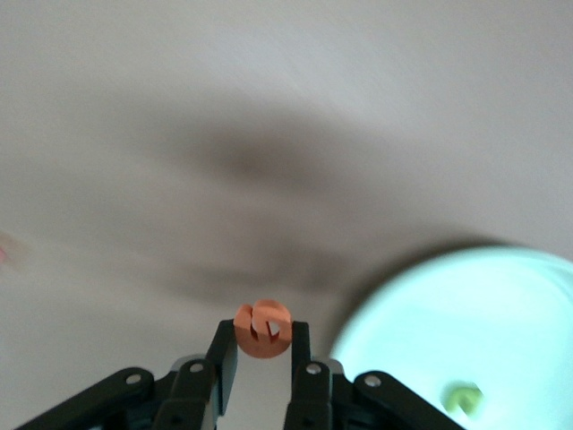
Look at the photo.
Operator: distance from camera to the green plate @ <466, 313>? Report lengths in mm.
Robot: That's 236 mm.
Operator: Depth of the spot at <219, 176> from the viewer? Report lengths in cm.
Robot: About 21.3 cm.
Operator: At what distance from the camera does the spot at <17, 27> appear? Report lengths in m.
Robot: Roughly 0.188 m from the viewpoint.
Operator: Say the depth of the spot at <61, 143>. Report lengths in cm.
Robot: 20.7 cm from the camera.
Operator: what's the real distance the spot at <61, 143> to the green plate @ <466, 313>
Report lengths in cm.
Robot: It's about 28.3 cm.
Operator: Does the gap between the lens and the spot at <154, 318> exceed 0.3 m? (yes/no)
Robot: no
